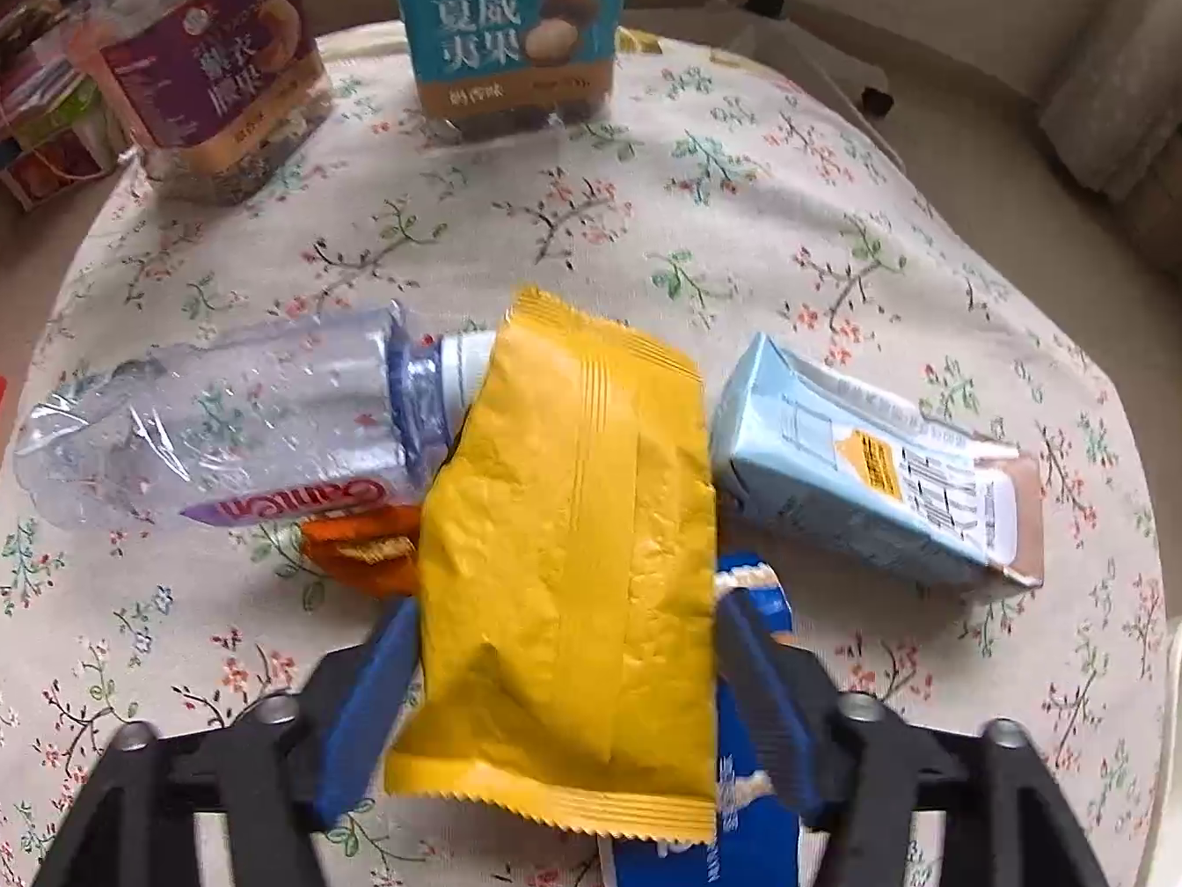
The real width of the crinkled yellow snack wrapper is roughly 7 cm.
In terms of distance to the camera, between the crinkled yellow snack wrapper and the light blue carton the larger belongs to the light blue carton.
